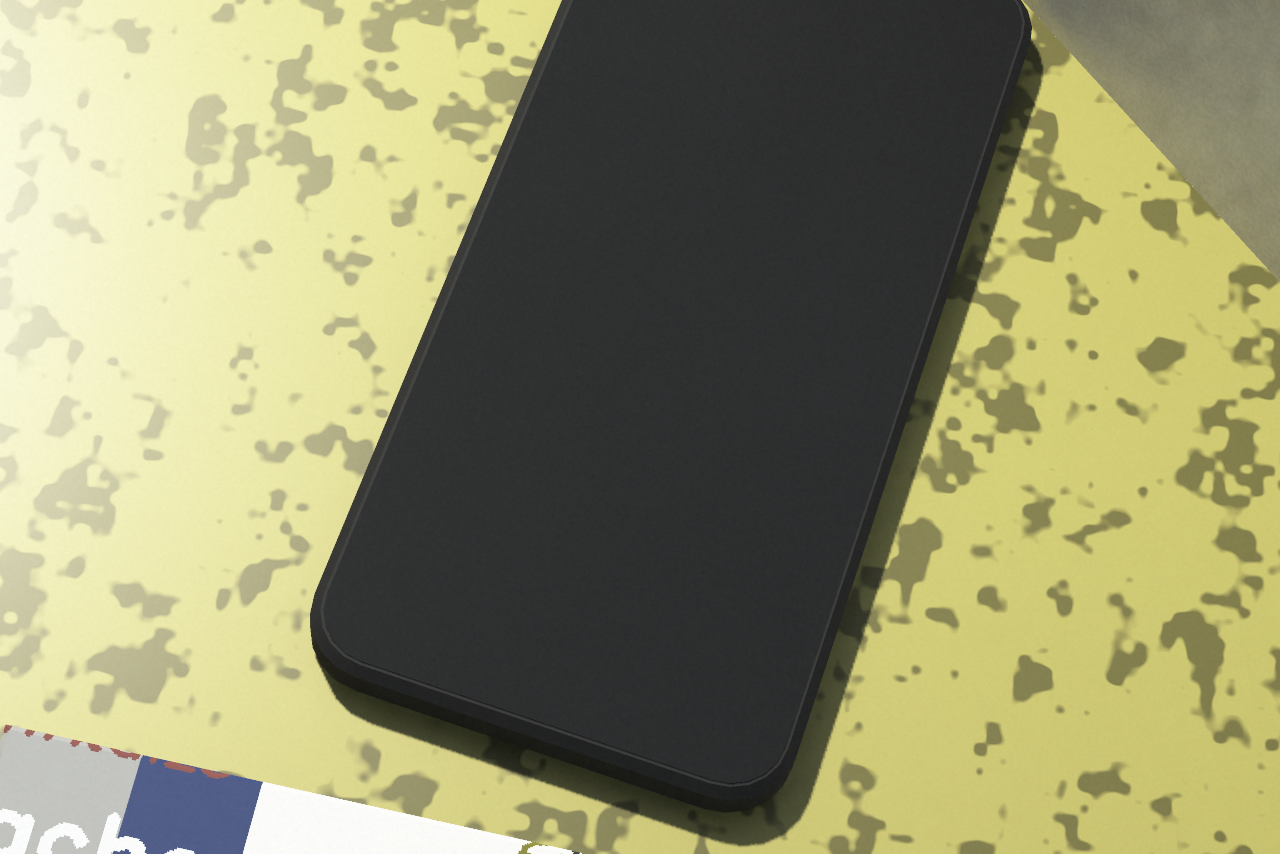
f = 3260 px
depth reading for the surface at 102,543: 49cm.
the surface at 1049,157 camera range: 54cm.
estimated depth of the surface at 604,322: 51cm.
estimated depth of the surface at 942,465: 51cm.
the surface at 496,394 distance from lens: 50cm.
